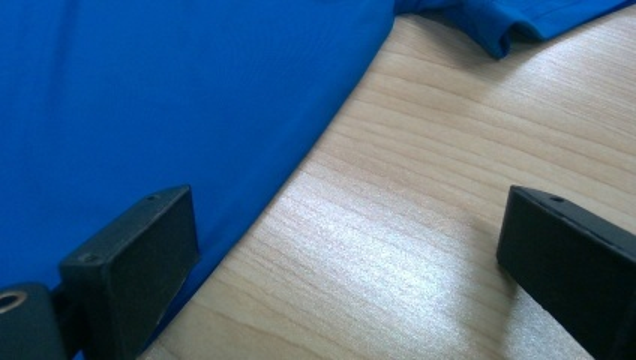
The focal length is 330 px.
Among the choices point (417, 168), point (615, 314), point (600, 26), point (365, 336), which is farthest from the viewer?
point (600, 26)

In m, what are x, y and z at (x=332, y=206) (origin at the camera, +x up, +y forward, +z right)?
(-0.009, 0.111, 0.005)

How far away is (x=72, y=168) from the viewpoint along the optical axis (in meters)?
0.119

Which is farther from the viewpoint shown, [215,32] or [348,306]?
[215,32]

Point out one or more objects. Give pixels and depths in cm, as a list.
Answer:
- T-shirt (164,96): 13.2 cm

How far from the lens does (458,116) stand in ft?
0.407

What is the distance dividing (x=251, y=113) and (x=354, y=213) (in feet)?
0.184

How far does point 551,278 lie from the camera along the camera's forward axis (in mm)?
73

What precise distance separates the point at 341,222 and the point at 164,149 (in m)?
0.071

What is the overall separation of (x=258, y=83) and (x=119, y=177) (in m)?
0.063

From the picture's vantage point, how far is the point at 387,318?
0.313 feet

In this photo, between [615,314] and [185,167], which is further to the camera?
[185,167]

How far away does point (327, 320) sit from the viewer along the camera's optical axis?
96 mm

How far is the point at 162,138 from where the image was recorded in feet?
0.405

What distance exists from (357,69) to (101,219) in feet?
0.351

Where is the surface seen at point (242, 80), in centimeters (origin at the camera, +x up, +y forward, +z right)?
(4.1, 13.4, -3.1)

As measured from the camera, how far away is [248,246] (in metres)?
0.106

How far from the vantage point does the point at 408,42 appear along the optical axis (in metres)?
0.142
